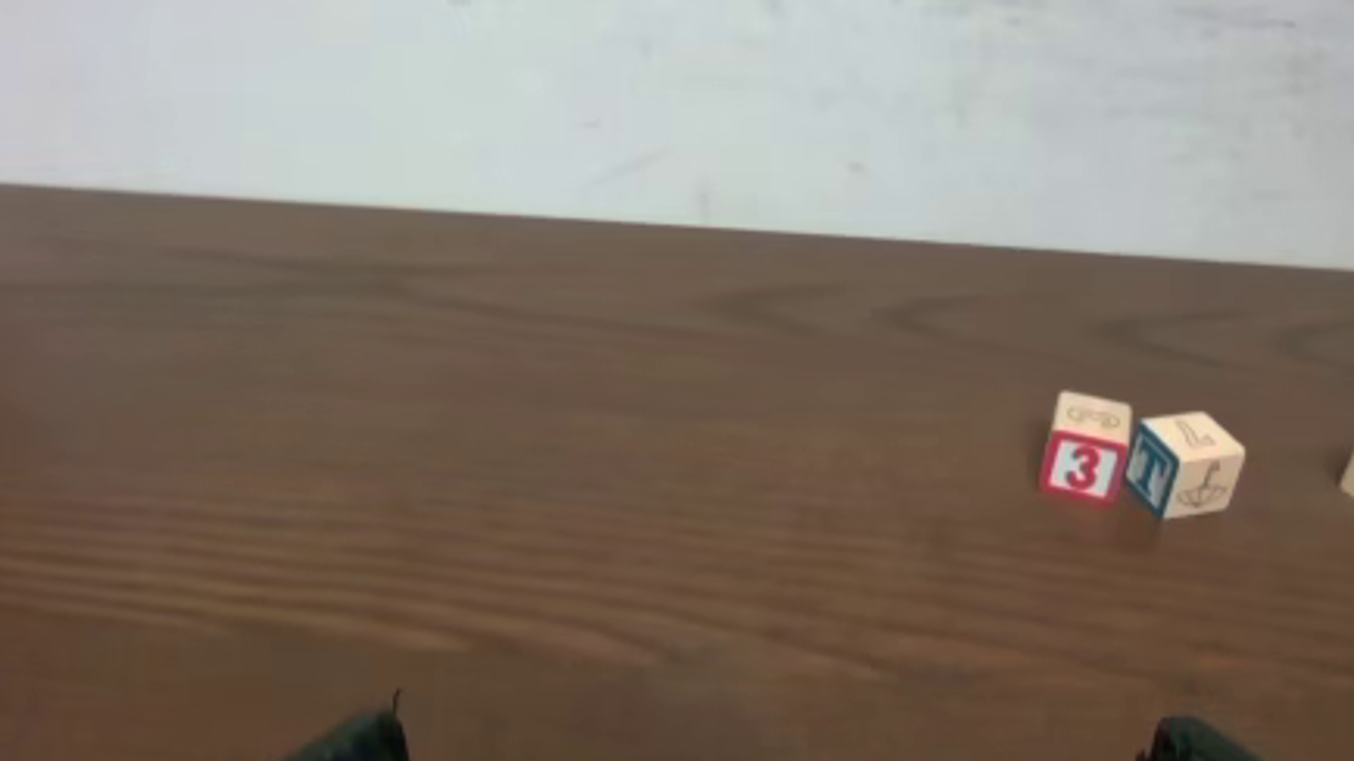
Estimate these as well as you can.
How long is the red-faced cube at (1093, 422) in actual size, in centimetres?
Roughly 4.0 centimetres.
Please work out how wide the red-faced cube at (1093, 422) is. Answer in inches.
I'd put it at 1.1 inches.
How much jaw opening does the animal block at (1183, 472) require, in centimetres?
The animal block at (1183, 472): about 4.1 centimetres.
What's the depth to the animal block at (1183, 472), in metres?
That's 0.380 metres.
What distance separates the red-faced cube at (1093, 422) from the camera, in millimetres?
Close to 398 millimetres.
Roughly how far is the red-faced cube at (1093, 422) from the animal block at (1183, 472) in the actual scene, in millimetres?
39 millimetres or so.
